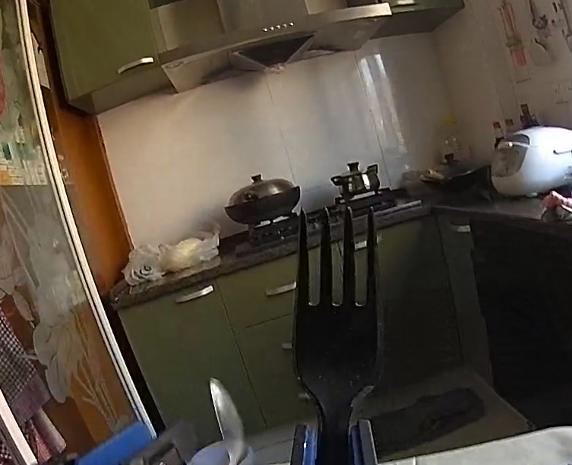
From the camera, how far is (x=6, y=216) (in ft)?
3.653

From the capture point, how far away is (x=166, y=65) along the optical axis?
171.7 centimetres

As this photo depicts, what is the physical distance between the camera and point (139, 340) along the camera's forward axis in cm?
169.0

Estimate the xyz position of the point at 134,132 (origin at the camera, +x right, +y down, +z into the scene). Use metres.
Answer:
(-0.731, -0.504, 2.162)

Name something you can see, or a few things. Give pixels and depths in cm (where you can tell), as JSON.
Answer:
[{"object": "spoon", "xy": [226, 416]}, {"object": "black plastic fork", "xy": [338, 314], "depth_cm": 11.2}]

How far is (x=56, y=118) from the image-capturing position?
1.641 metres

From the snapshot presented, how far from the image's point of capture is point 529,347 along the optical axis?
123.6cm

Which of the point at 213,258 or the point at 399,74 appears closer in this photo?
the point at 213,258

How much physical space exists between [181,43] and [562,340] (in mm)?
2011

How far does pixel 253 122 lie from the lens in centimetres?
219.6

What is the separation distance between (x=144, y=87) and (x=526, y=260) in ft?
5.578

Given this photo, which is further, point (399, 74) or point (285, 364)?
point (399, 74)

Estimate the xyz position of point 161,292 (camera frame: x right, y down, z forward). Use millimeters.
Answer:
(-462, 208, 1686)

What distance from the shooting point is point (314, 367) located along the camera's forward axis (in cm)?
10.6

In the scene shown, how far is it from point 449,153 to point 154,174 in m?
1.385

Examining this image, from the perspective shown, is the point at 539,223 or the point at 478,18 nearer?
the point at 539,223

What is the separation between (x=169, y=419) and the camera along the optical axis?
1738 mm

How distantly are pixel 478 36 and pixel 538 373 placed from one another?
148.1 cm
